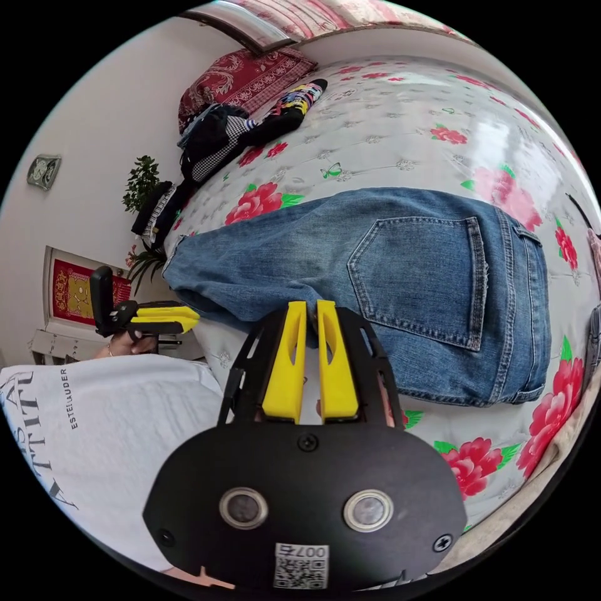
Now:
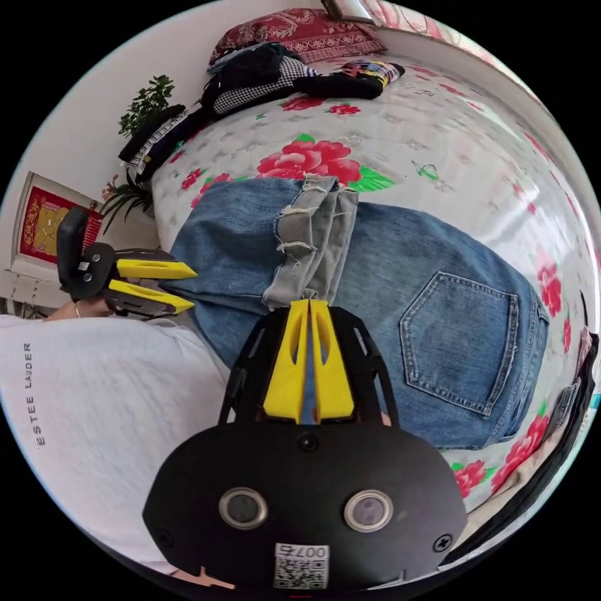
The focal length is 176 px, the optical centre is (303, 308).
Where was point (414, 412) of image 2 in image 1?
hidden
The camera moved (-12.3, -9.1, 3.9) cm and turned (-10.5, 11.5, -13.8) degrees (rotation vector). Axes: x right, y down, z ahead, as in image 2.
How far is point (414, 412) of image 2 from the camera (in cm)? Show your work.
Match in image 1: hidden, so can't triangulate
Depth by eye ≈ 17.0 cm
